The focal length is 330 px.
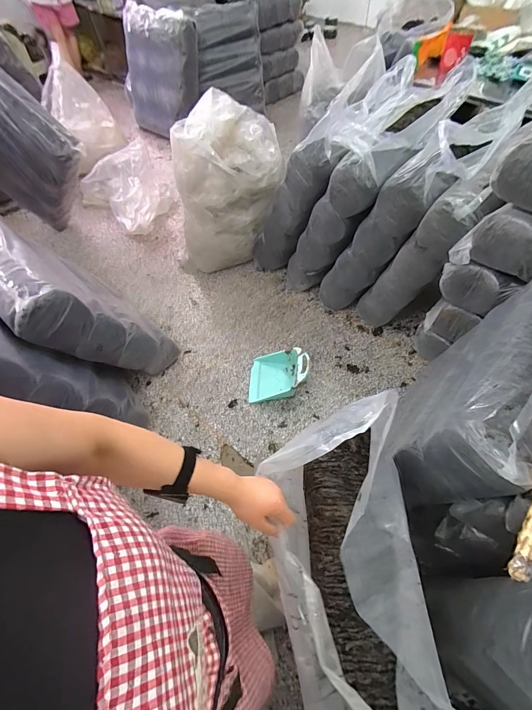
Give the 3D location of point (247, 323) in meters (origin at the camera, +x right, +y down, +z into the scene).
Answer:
(-0.097, -0.168, 1.851)

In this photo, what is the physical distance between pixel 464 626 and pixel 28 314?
1.336 m

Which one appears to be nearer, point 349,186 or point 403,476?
point 403,476

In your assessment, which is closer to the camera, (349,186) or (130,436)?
(130,436)

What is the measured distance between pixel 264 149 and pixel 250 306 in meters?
0.740

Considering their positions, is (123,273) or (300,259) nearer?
(300,259)

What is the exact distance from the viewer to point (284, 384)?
5.233ft

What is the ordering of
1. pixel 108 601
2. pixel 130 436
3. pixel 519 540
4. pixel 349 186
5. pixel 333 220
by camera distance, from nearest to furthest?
pixel 108 601
pixel 130 436
pixel 519 540
pixel 349 186
pixel 333 220

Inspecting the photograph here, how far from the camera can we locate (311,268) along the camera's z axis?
5.709ft

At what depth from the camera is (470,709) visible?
0.904 m

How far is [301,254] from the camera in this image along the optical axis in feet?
5.671

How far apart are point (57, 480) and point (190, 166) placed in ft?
5.617

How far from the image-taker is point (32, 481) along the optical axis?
0.219m

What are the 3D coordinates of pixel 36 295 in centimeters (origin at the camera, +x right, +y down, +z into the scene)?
(-64.3, -16.5, 97.7)

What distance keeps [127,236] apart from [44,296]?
1.425m

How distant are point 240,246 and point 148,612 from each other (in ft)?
6.035

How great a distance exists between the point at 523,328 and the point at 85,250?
2.389 m

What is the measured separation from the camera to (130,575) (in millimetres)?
215

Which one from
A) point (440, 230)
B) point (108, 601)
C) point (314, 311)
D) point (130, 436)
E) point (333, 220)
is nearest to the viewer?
point (108, 601)

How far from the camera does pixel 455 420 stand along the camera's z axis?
70.0 cm

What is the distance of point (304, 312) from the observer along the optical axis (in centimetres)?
182.6

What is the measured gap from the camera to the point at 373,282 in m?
1.593

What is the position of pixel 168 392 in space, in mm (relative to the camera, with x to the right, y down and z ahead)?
(-461, 180, 1601)
